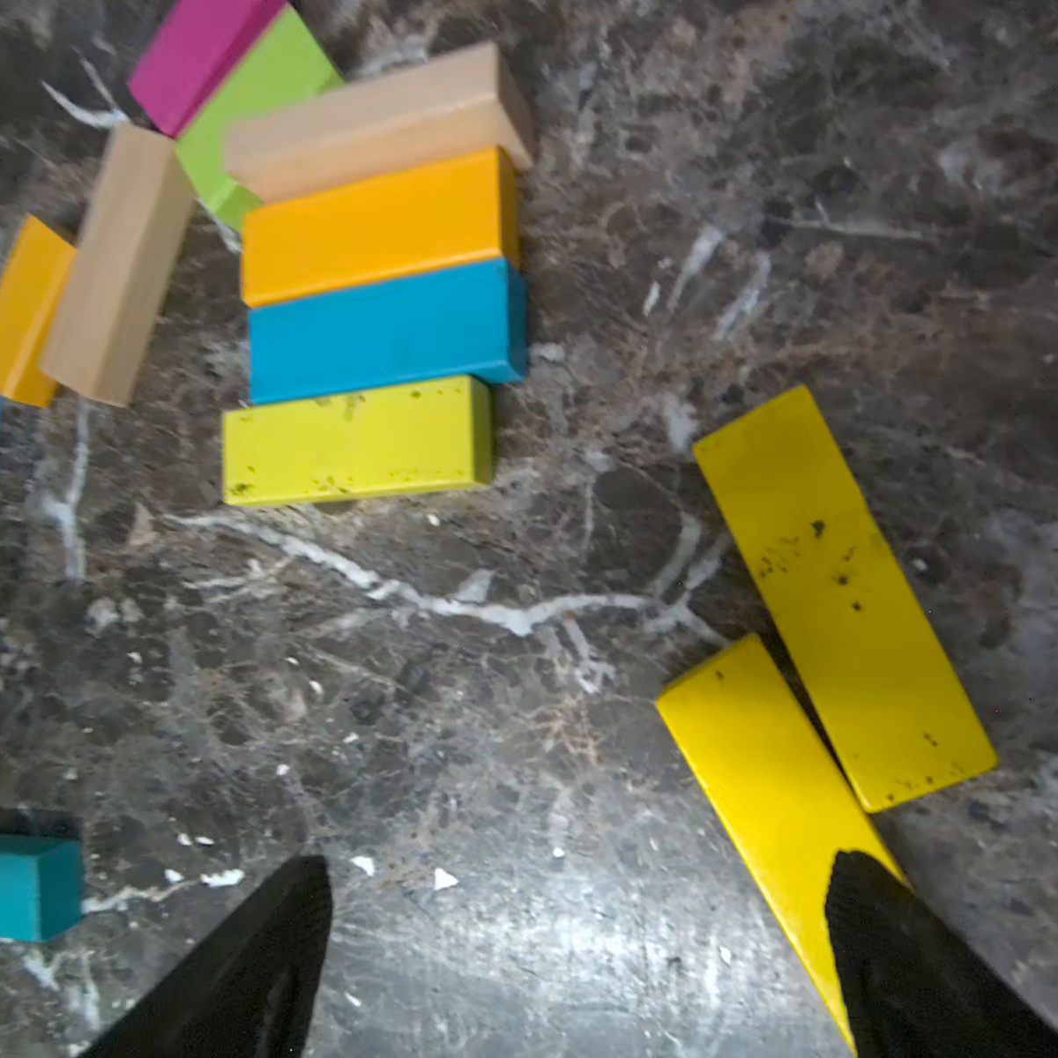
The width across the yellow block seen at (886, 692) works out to three centimetres.
